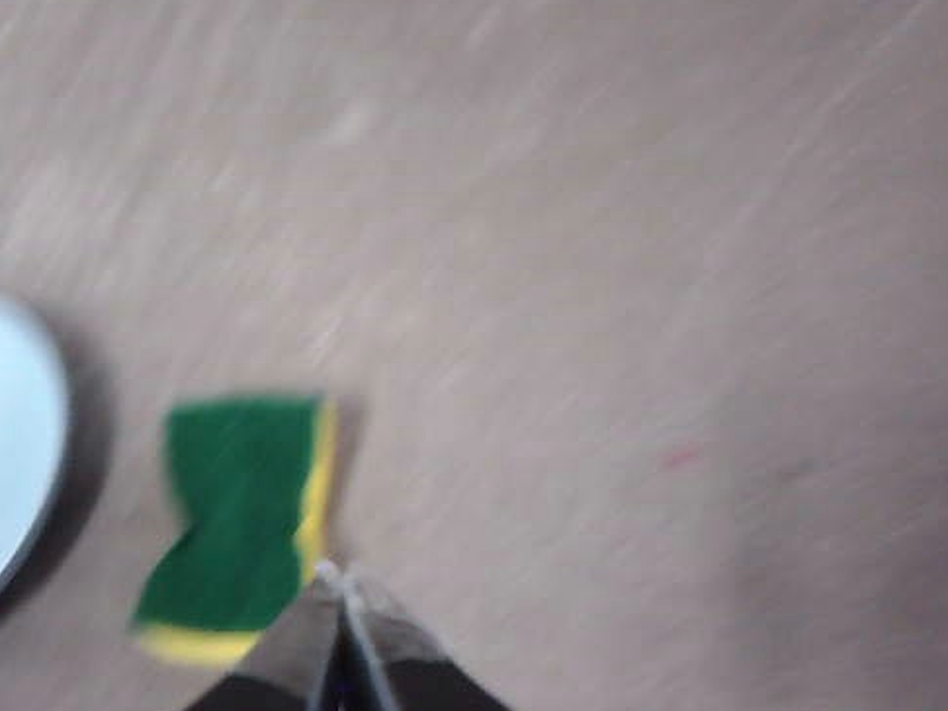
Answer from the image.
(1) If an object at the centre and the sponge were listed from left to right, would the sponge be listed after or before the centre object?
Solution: Before
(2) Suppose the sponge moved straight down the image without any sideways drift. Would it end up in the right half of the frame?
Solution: No
